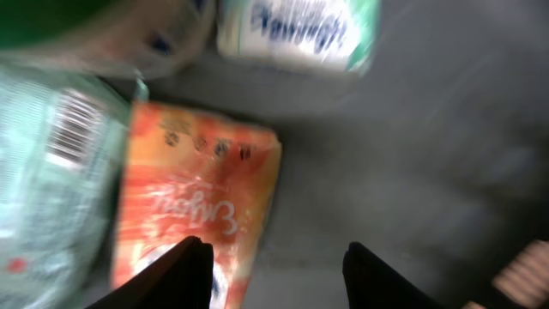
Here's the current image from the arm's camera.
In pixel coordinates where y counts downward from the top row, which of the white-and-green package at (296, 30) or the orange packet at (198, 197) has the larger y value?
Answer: The orange packet
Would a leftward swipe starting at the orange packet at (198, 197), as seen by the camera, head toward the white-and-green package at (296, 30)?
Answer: No
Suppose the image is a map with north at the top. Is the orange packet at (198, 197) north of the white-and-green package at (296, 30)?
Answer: No
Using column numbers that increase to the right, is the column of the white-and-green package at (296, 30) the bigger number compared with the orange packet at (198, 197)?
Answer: Yes
